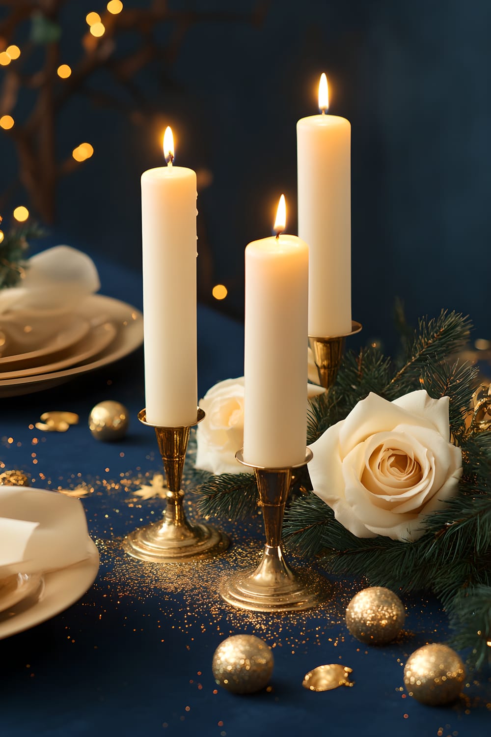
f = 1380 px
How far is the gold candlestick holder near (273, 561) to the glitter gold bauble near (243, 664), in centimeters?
I get 13.0 centimeters.
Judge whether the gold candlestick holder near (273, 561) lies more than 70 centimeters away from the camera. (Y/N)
Y
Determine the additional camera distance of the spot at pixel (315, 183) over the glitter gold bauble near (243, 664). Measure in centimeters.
Estimated 23.3 centimeters.
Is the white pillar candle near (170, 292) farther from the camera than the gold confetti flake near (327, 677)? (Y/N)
Y
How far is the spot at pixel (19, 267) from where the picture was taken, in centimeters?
132.1 centimeters, roughly.
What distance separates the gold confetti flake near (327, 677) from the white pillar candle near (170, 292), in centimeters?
Best guess: 29.3 centimeters.
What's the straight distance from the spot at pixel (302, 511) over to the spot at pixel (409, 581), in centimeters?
Estimated: 9.3 centimeters.
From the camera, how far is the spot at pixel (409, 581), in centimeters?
90.5 centimeters from the camera.
